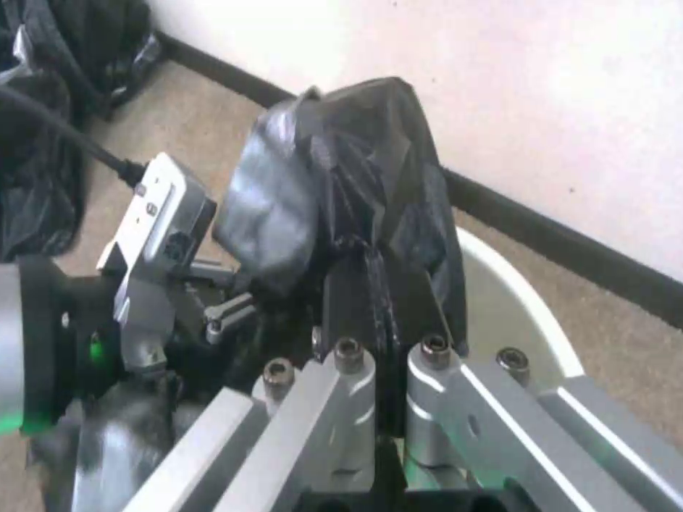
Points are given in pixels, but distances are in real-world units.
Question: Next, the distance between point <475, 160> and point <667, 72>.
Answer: I'd say 23.2 centimetres.

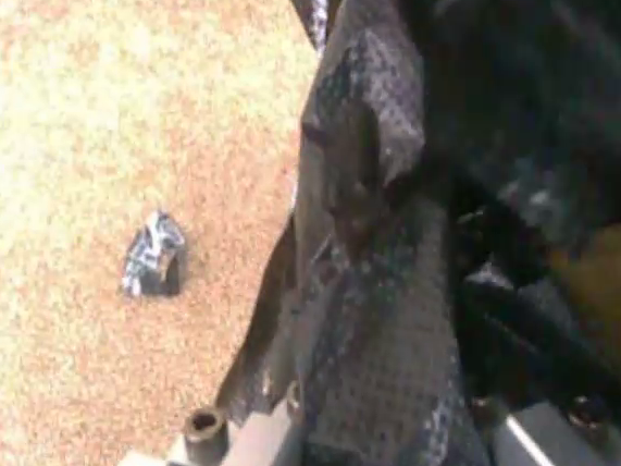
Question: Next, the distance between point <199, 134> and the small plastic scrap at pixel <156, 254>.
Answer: I'd say 7.1 centimetres.

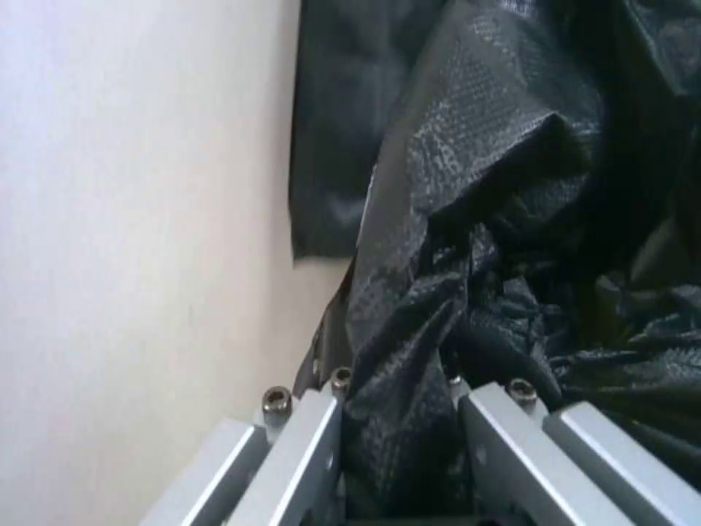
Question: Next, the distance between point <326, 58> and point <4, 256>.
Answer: I'd say 27.7 centimetres.

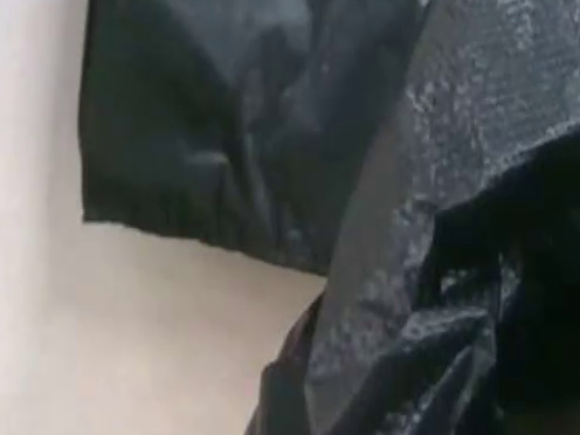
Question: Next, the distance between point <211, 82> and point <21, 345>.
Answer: I'd say 20.2 centimetres.

